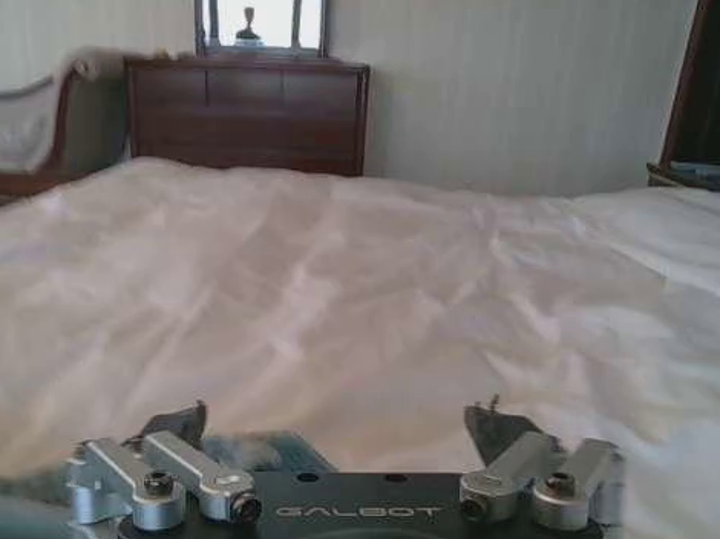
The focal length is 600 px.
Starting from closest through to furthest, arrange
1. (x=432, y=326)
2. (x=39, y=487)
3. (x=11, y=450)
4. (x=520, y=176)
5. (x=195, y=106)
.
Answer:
(x=39, y=487) < (x=11, y=450) < (x=432, y=326) < (x=195, y=106) < (x=520, y=176)

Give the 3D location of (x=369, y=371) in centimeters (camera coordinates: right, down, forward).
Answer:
(0.8, 8.9, 52.4)

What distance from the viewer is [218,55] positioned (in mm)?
2916

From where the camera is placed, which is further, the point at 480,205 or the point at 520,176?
the point at 520,176

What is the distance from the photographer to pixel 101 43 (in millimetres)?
3175

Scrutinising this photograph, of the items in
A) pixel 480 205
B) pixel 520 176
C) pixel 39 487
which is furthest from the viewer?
pixel 520 176

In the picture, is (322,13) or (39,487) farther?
(322,13)

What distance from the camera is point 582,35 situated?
315.5 cm

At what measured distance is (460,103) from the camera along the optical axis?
10.716 ft

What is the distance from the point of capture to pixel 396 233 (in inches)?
39.89

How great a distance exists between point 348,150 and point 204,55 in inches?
33.33

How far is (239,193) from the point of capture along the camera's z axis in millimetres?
1166

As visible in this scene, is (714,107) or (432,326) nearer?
(432,326)

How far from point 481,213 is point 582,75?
232.6cm

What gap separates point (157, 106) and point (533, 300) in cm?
251.4

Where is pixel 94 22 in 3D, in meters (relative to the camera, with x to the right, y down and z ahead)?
(-1.438, -1.342, 3.141)

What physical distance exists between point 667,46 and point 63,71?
114.92 inches

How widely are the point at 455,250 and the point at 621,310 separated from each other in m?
0.320

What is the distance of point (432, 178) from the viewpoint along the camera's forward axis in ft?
11.097

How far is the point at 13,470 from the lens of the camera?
39.9cm

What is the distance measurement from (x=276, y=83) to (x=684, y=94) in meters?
2.022

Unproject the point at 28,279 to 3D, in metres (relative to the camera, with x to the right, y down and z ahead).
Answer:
(-0.402, 0.012, 0.693)

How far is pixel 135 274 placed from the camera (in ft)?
2.315
